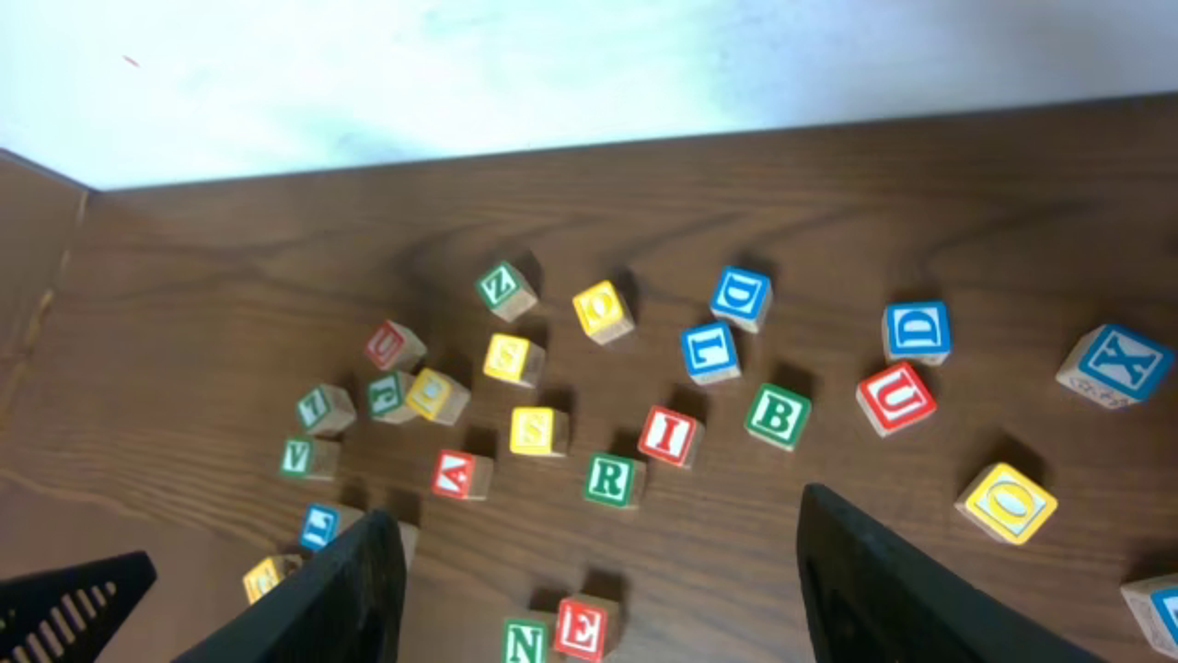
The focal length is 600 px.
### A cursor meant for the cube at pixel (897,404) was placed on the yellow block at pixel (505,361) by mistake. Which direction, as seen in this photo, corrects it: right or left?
right

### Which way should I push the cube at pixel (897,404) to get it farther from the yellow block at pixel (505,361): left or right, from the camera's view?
right

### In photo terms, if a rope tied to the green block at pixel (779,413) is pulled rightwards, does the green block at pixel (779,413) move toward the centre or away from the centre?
away from the centre

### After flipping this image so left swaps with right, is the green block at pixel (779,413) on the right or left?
left

